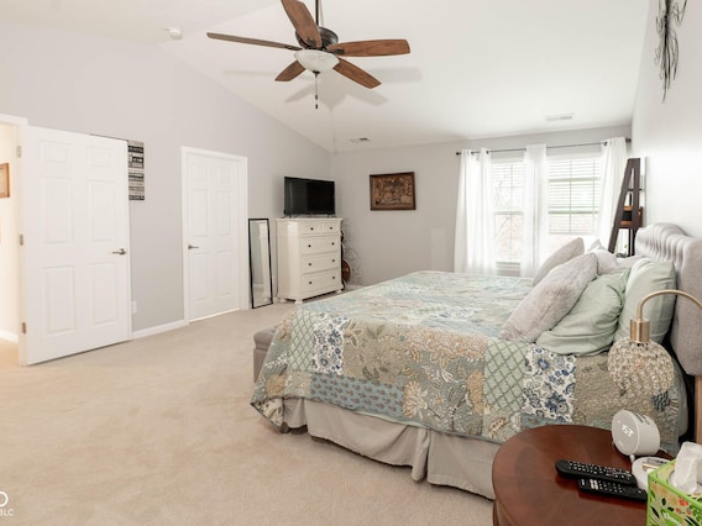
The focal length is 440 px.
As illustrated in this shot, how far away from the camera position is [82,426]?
2595mm

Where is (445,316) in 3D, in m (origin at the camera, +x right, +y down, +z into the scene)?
(0.51, 0.29, 2.40)

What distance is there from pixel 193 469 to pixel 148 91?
3.89 m

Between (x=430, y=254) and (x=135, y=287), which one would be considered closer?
(x=135, y=287)

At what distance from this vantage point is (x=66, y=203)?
3.90 metres

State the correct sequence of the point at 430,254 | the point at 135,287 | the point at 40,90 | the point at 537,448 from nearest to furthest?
the point at 537,448, the point at 40,90, the point at 135,287, the point at 430,254

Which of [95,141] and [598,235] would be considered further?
[598,235]

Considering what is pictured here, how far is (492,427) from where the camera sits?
182cm

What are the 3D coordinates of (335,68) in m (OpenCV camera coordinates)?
(-0.11, -1.44, 3.26)

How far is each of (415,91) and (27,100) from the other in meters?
3.74

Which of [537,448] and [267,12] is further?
[267,12]

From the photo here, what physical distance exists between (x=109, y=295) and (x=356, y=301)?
2785 millimetres

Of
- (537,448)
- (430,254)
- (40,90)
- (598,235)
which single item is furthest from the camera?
(430,254)

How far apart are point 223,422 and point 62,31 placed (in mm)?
3610

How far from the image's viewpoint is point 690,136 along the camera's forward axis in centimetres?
190

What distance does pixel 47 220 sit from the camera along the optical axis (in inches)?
149

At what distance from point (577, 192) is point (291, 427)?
4859mm

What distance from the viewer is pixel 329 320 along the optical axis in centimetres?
236

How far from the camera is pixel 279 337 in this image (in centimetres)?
247

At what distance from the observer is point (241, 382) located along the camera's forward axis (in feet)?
10.8

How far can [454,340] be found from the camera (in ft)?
6.49

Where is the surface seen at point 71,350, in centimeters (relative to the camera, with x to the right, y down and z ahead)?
(-250, 78, 396)

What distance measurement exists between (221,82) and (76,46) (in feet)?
5.50
